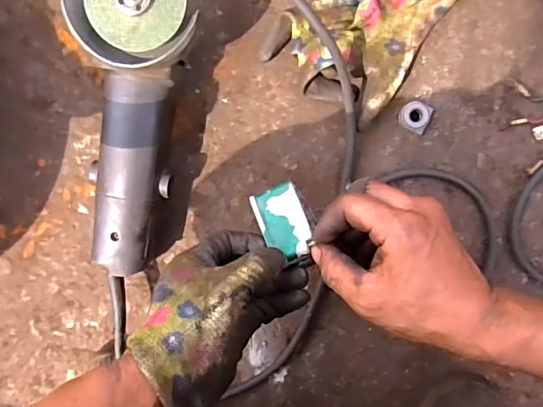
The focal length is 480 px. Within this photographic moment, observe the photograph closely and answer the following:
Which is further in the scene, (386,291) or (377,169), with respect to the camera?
(377,169)

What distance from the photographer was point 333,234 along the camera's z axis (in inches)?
13.79

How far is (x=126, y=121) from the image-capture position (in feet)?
1.427

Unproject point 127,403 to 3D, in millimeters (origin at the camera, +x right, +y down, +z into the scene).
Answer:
(-84, 117, 282)

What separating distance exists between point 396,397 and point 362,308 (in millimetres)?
233

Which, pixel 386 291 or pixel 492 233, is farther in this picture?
pixel 492 233

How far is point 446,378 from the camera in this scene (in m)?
0.497

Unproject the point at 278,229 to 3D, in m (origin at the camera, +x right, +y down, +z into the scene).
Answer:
(0.006, 0.021, 0.380)

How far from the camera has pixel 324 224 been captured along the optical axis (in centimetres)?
35.0

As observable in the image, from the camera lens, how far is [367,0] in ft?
1.462

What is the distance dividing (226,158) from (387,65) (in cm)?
17.9

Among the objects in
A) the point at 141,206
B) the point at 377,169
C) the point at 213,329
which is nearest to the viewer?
the point at 213,329

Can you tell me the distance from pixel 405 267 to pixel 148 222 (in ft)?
0.797

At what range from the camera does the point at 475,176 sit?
0.476 m

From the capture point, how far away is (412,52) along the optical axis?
45.5cm

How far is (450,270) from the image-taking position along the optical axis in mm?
311

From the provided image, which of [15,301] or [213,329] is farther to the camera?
[15,301]

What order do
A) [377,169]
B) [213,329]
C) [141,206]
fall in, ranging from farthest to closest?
1. [377,169]
2. [141,206]
3. [213,329]

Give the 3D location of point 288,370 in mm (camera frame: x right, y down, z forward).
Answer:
(19, 176, 503)

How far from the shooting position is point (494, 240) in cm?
47.5

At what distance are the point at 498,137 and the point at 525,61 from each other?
0.243 feet

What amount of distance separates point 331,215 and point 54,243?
0.311m

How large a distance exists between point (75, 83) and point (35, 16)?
0.073 metres
